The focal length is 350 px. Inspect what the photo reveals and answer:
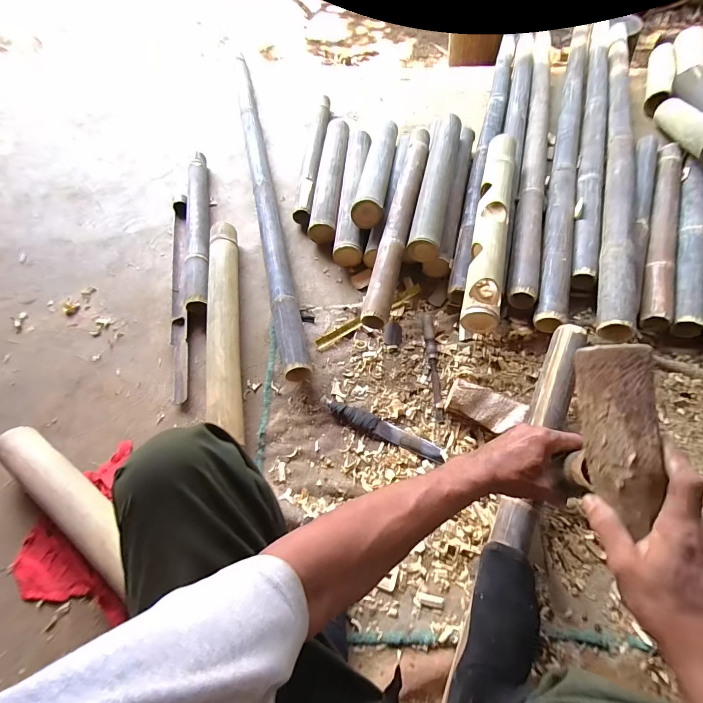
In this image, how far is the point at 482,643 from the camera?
0.443 meters

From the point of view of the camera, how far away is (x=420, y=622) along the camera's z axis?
550 mm

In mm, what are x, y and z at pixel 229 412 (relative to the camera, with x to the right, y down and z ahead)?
(-236, 119, 676)

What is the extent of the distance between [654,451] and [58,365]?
107.0 cm

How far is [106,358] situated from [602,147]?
1426 mm

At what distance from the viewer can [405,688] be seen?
0.509 metres

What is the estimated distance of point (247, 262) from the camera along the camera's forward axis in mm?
936

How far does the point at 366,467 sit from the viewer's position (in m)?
0.669

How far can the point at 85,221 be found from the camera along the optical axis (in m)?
1.051

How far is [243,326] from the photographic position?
825mm

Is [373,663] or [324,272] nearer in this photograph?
[373,663]

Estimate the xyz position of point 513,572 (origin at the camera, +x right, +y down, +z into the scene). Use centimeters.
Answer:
(22.6, 30.8, 48.6)

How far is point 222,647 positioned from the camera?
20.9cm

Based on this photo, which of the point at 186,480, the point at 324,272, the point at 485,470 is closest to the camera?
the point at 186,480

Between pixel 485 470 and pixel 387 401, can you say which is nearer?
pixel 485 470

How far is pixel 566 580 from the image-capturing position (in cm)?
55.9

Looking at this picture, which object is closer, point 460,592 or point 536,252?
point 460,592

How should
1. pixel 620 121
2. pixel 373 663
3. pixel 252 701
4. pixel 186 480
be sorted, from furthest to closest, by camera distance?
pixel 620 121 > pixel 373 663 > pixel 186 480 > pixel 252 701

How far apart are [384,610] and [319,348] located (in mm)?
499

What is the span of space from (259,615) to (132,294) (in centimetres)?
90.9

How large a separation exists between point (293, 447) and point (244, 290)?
430 millimetres

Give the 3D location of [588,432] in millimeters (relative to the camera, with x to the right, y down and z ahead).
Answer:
(244, 84, 359)

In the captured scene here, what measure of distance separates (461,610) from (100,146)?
1.706 meters
